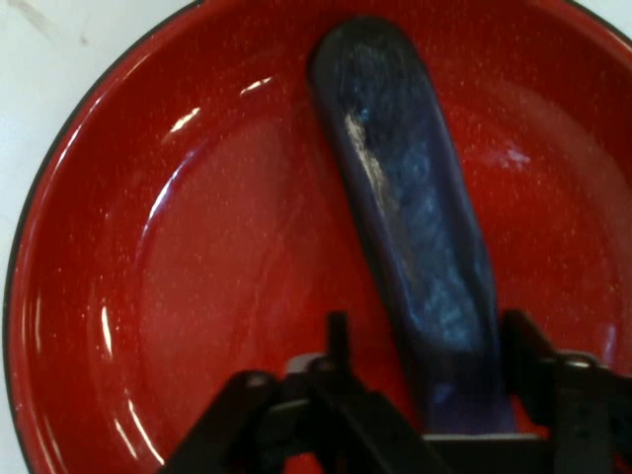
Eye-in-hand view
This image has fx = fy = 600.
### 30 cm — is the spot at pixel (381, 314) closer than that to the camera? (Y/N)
Y

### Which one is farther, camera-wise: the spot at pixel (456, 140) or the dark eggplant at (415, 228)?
the spot at pixel (456, 140)

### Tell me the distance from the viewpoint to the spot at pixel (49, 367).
around 20.5 cm

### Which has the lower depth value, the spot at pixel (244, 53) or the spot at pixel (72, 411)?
the spot at pixel (72, 411)

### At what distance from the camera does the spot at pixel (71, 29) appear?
around 26.0 cm

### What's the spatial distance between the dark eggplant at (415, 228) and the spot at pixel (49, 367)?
around 13.2 cm

